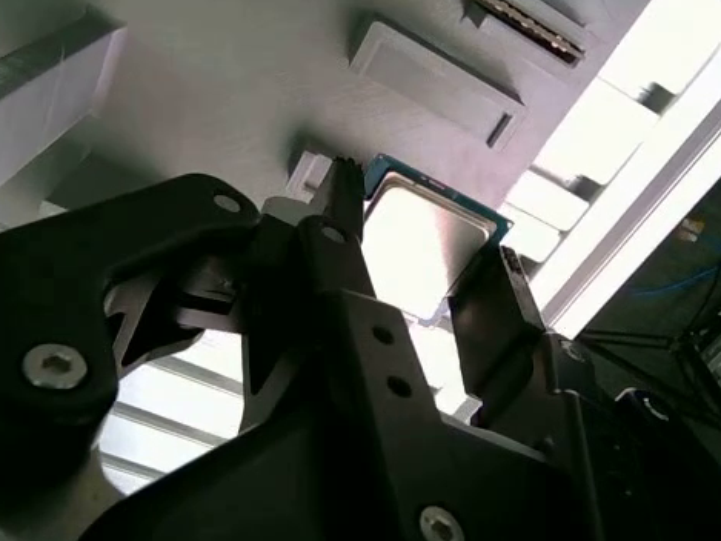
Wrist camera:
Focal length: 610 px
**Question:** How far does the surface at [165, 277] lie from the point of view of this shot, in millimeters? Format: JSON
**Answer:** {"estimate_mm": 99}

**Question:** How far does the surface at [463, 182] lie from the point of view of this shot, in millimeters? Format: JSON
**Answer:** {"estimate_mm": 223}

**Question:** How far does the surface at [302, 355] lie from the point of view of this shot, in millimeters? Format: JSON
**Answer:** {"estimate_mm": 93}

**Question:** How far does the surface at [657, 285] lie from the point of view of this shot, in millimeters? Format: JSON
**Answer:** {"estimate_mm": 1278}

